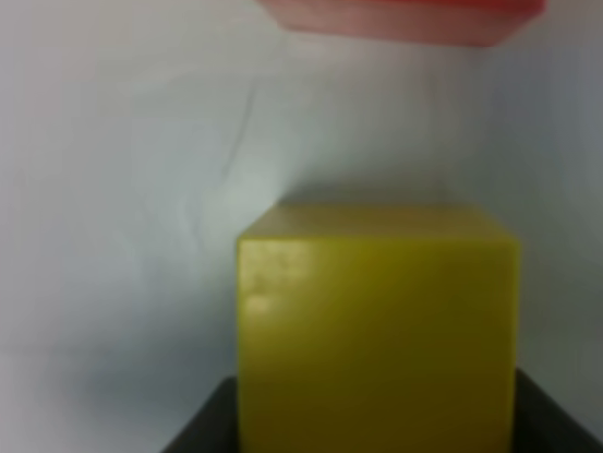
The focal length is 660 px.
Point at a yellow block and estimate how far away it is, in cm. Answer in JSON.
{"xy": [375, 348], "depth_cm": 10.4}
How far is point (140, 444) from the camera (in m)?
0.100
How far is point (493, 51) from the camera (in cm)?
12.9
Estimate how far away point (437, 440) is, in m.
0.107
